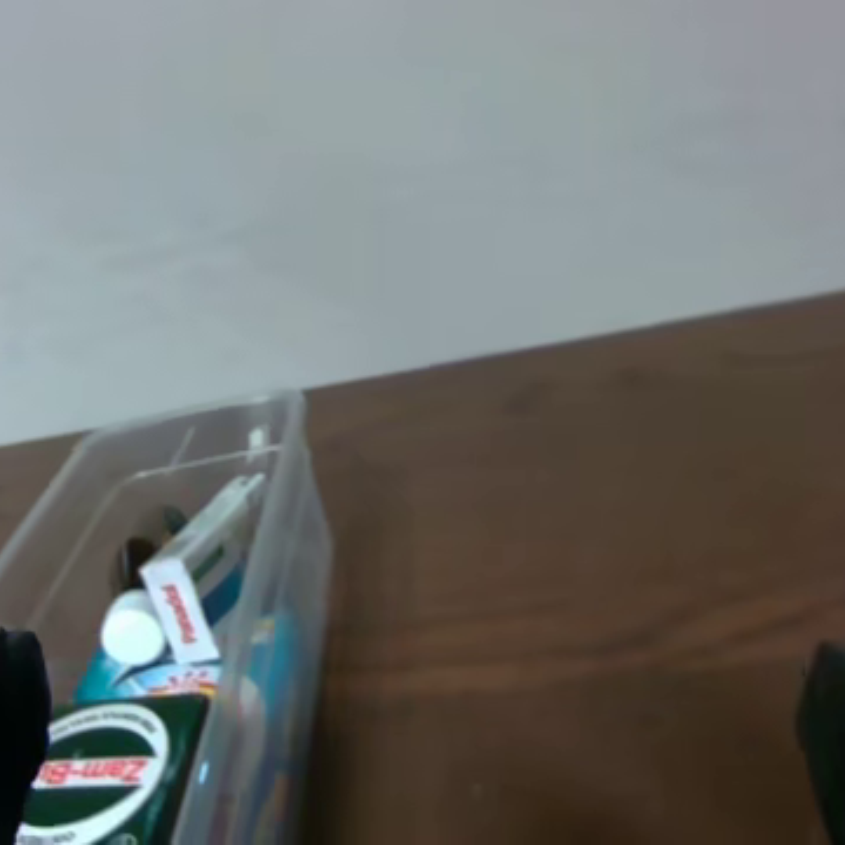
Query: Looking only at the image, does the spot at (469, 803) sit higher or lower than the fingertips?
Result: lower
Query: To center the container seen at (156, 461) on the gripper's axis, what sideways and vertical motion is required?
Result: 0.156 meters to the left, 0.133 meters down
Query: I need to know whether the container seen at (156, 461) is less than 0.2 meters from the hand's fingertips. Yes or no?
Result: no
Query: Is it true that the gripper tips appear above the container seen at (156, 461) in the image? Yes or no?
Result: no
